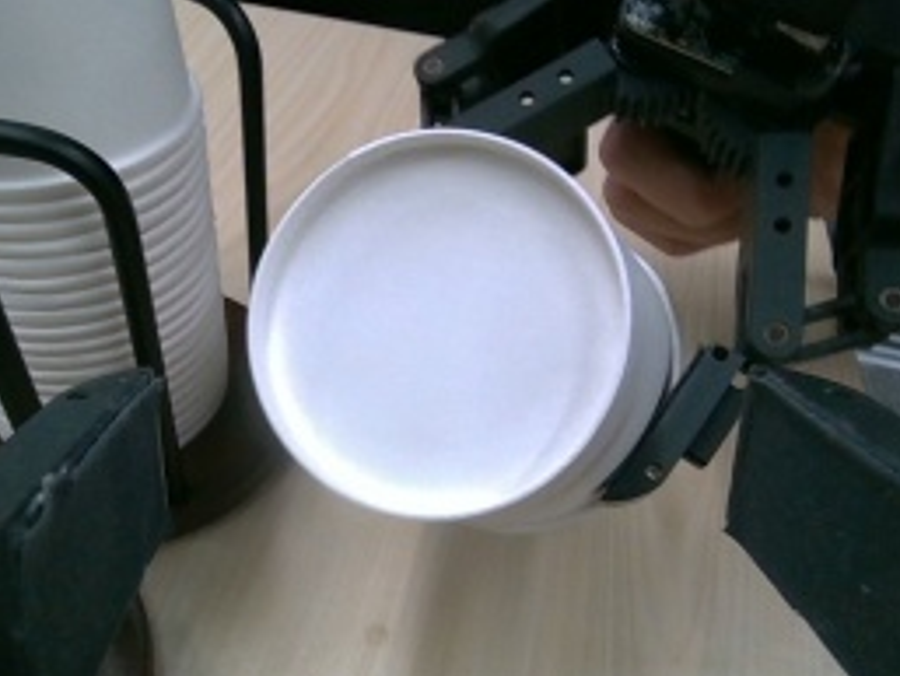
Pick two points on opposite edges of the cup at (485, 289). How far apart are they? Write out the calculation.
Real size: about 5.2 cm
Edge pixels: (350, 498), (562, 172)
Apparent size = sqrt((562 - 350)^2 + (498 - 172)^2) = 389 px
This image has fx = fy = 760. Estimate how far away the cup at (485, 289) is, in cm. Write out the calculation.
Depth = focal length * real size / apparent size = 760 * 5.2 / 389 = 10.2 cm
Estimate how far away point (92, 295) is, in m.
0.178
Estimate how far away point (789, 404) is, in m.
0.082
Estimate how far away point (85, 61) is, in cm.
14.8
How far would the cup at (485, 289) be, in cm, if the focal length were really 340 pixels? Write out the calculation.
Depth = focal length * real size / apparent size = 340 * 5.2 / 389 = 4.5 cm
